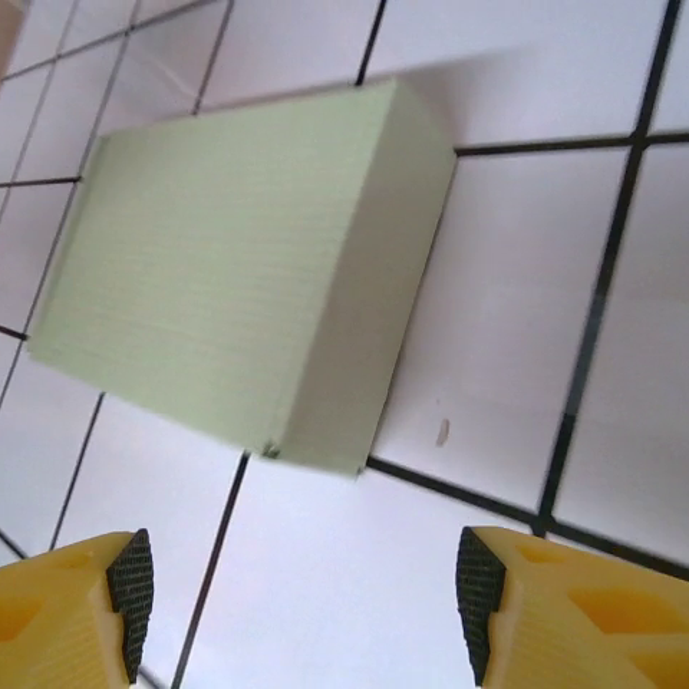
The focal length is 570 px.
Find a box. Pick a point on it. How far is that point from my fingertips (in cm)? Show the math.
Where the fingertips would meet: at (303, 559), depth ~ 9.3 cm
Box: at (220, 289), depth ~ 16.7 cm
Ahead = object depth - fingertip depth = 16.7 - 9.3 = 7.4 cm
Right of the fingertips ~ -2.3 cm
Down from the fingertips ~ -5.2 cm
Total distance = sqrt(ahead**2 + right**2 + down**2) = sqrt(7.4**2 + (-2.3)**2 + (-5.2)**2) = 9.3 cm
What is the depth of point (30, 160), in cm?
39.7
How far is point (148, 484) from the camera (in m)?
0.230
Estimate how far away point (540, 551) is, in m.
0.079
